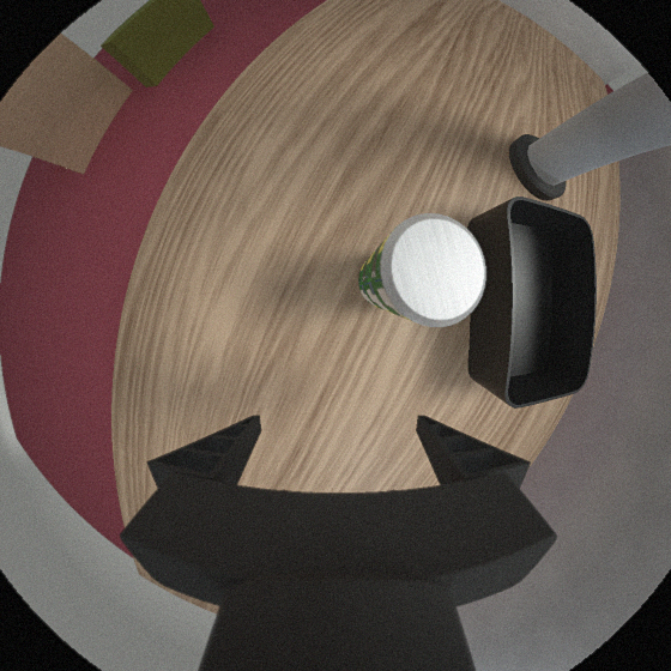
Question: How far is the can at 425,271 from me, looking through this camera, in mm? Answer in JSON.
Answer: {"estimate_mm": 102}

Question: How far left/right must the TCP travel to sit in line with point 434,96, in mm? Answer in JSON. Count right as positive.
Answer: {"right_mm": 116}

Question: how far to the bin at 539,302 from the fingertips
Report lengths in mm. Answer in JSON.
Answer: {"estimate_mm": 271}

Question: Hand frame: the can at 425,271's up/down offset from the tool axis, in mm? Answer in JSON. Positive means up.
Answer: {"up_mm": 84}

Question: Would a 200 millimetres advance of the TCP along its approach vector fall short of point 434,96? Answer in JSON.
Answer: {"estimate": false}

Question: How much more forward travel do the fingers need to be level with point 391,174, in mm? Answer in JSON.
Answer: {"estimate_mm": 112}

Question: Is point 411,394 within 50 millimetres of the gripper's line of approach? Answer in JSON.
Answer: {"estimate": false}

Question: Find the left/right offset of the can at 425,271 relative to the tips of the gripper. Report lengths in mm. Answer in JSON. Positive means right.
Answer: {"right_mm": 37}

